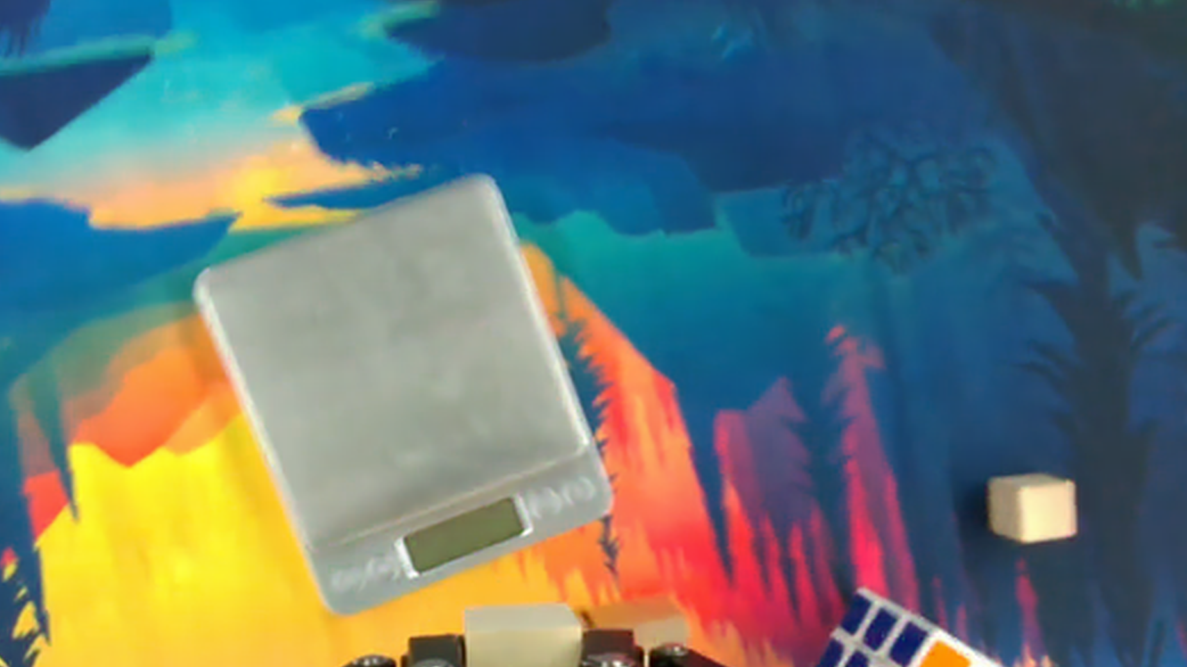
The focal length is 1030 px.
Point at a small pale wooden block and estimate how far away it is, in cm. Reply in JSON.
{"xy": [1033, 499], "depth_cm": 36.5}
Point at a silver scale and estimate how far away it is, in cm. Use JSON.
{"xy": [379, 324], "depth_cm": 34.8}
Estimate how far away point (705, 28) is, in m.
0.363
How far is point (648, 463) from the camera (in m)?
0.373
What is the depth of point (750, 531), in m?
0.378
